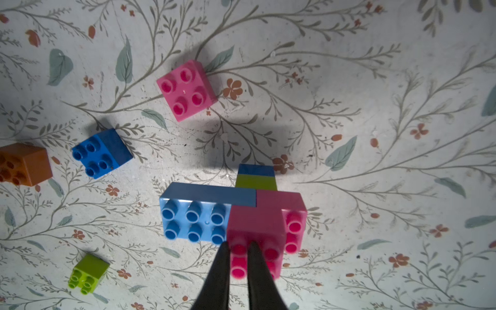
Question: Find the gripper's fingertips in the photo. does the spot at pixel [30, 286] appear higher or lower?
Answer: Lower

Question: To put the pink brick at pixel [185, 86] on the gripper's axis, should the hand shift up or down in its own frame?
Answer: Up

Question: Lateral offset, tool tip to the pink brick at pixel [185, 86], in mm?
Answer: 41 mm left

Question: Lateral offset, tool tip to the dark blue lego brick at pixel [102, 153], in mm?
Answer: 121 mm left

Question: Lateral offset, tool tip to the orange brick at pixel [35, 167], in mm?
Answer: 202 mm left

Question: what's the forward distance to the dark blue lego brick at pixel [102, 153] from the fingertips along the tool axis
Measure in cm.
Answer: 7.0 cm

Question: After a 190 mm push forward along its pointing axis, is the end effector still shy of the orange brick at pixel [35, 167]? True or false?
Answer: False

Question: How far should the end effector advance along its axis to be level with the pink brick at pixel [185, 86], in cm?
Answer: 6.9 cm

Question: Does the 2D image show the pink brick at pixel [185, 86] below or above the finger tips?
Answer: Above

